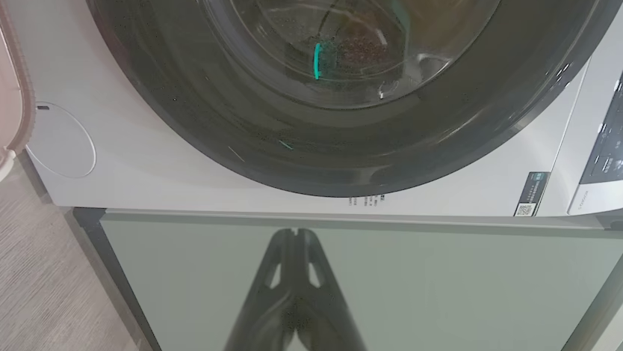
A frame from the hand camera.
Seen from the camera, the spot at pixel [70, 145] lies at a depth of 50.9 centimetres.
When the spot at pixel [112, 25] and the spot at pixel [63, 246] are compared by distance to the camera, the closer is the spot at pixel [112, 25].
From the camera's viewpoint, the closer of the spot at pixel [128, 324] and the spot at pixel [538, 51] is the spot at pixel [538, 51].
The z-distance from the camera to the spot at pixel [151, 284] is 65.7 centimetres.
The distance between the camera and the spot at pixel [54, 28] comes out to 43.2 centimetres.
